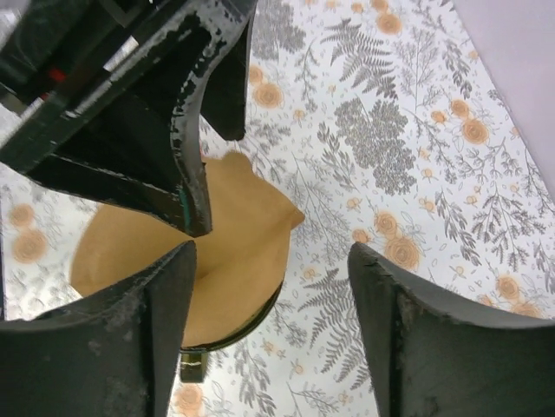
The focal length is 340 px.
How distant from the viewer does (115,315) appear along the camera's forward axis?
7.7cm

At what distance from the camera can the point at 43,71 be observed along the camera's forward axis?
112 mm

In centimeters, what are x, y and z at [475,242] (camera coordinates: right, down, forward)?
(26.1, 4.3, 44.1)

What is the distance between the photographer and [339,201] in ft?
1.45

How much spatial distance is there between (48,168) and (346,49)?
0.49m

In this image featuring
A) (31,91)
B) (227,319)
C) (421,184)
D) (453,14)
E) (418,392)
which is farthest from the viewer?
(453,14)

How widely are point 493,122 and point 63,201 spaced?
0.60 m

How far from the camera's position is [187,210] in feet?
0.48

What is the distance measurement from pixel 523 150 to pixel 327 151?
28.9 centimetres

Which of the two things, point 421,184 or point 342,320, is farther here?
point 421,184

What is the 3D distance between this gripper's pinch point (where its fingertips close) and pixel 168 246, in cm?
8.9

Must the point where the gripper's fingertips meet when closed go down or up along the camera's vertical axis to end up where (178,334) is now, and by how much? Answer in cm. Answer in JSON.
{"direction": "down", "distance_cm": 2.8}

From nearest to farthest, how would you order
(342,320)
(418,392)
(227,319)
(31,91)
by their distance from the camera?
(418,392)
(31,91)
(227,319)
(342,320)

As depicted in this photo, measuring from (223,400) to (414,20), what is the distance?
0.61m

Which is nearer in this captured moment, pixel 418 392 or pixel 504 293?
pixel 418 392

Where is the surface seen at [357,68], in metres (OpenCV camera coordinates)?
(0.122, -0.211, 0.505)

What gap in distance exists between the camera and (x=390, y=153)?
46.9cm

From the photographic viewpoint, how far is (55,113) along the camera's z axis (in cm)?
9.1

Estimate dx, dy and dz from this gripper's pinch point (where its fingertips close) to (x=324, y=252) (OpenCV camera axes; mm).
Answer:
(63, 35, 273)

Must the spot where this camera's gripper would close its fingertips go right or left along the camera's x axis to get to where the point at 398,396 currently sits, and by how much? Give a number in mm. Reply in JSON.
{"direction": "right", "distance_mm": 36}

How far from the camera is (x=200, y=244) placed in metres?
0.21

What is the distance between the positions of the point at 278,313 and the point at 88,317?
34.2cm

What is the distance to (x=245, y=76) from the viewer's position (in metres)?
0.17

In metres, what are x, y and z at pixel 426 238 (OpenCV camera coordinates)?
(0.194, 0.037, 0.438)

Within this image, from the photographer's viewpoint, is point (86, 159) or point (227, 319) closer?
point (86, 159)

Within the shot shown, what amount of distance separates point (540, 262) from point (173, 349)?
49.9 cm

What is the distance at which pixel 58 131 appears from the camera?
0.315ft
